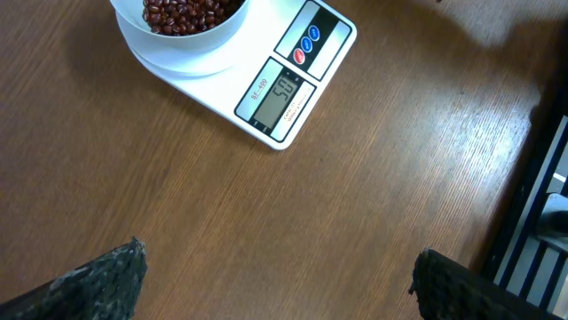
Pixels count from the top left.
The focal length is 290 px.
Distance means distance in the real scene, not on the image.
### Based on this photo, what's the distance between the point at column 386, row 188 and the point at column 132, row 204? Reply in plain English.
25 cm

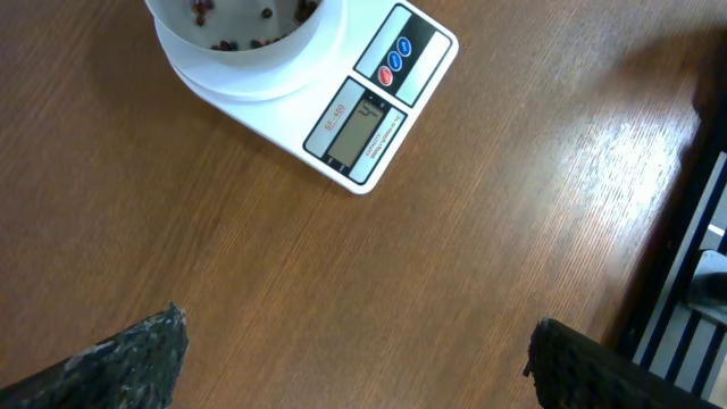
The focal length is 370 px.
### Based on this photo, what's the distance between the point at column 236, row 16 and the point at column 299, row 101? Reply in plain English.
7 cm

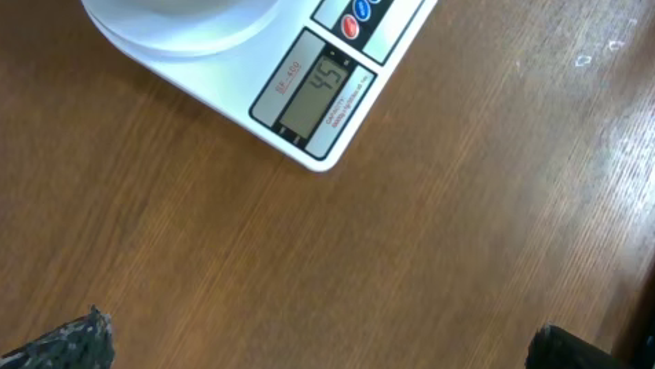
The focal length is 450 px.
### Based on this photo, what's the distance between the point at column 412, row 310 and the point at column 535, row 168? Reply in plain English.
13 cm

